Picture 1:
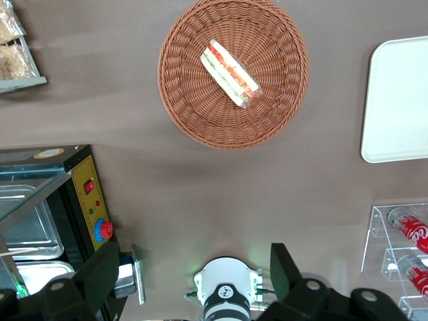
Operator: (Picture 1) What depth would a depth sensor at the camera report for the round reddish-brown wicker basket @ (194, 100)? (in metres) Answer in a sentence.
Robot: The distance between the lens and the round reddish-brown wicker basket @ (194, 100) is 0.565 m.
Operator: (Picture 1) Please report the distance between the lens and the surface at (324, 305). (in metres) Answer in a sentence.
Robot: The surface at (324, 305) has a depth from the camera of 0.095 m.
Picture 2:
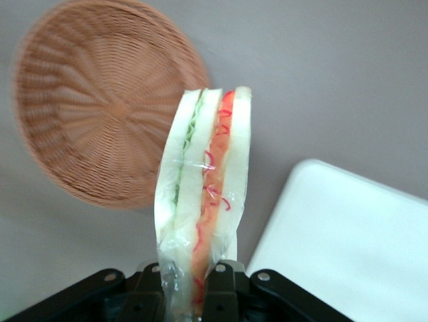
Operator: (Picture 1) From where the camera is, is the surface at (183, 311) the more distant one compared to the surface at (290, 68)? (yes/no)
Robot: yes
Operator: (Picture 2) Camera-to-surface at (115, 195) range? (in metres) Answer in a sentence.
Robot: The distance from the camera to the surface at (115, 195) is 0.404 m.
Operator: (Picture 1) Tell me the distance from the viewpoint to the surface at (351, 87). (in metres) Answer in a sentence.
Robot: From where the picture was taken, the surface at (351, 87) is about 0.557 m away.
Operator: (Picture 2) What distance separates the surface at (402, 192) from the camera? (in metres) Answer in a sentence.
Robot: From the lens, the surface at (402, 192) is about 0.405 m away.
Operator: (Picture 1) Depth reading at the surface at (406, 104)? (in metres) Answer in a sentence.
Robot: The surface at (406, 104) has a depth from the camera of 0.567 m.
